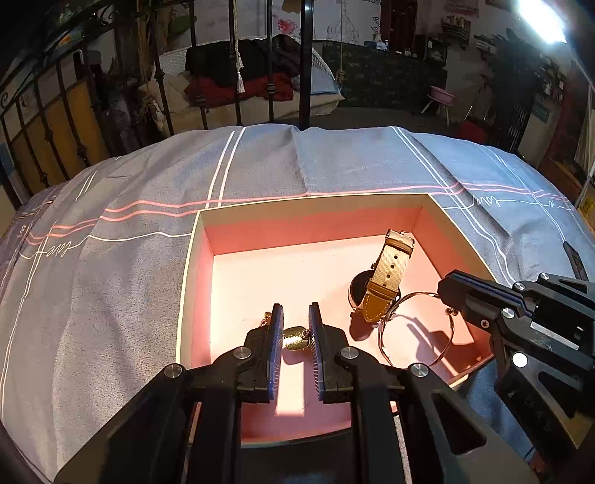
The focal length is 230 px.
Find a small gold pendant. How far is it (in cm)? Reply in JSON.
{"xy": [295, 338], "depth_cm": 12.2}
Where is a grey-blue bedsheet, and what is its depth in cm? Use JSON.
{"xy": [149, 223], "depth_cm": 20.1}
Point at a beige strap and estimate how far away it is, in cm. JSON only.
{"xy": [387, 277], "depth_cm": 11.9}
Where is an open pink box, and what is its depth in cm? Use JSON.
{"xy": [312, 203], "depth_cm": 16.9}
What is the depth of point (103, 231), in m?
0.189
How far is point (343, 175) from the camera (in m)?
0.268
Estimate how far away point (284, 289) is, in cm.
16.9
